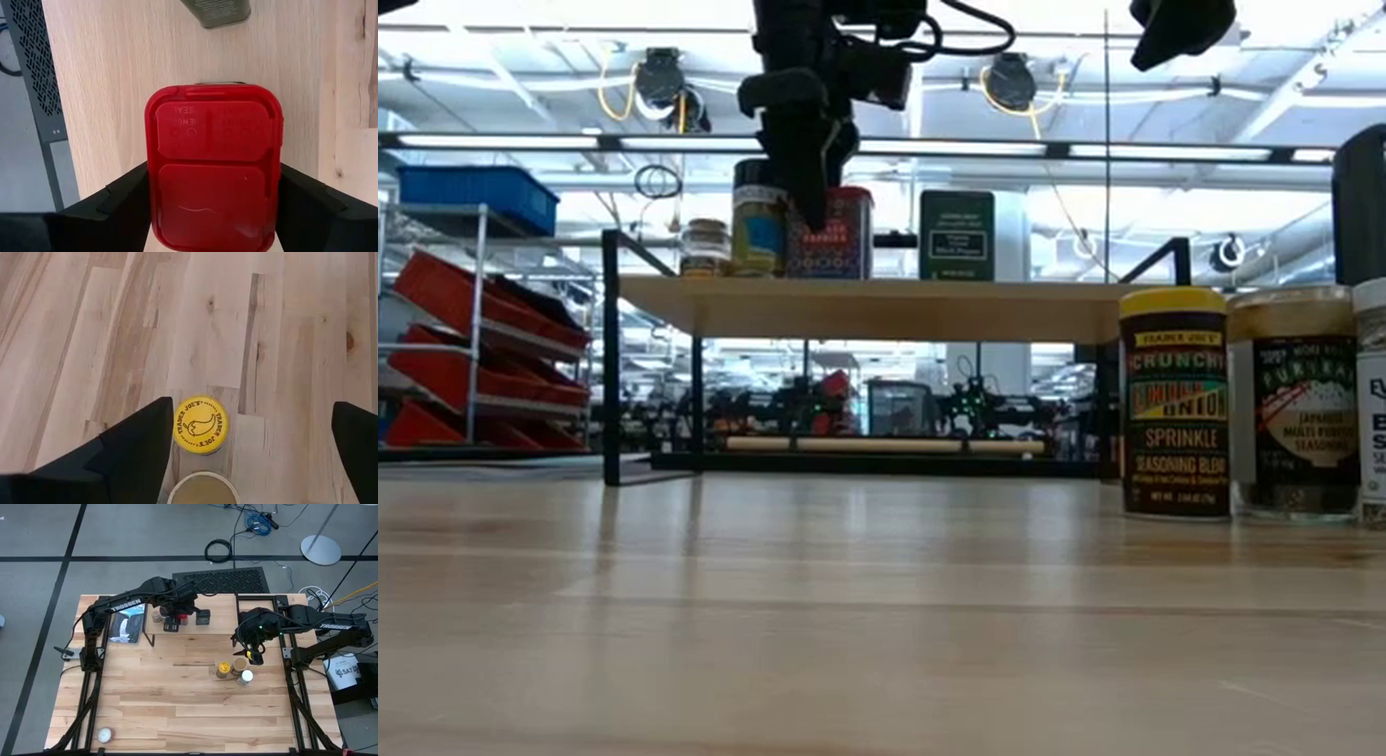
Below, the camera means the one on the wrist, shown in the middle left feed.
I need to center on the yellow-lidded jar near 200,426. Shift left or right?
Left.
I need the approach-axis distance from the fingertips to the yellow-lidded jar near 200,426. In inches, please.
5.0 inches.
